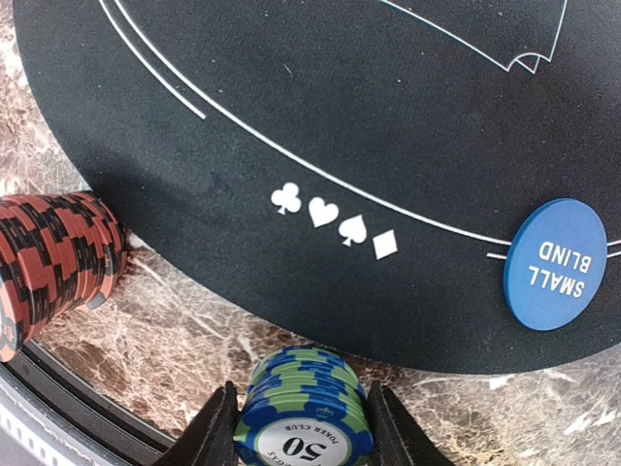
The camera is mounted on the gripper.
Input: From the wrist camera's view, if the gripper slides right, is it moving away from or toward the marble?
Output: away from
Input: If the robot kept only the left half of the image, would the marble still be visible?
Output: yes
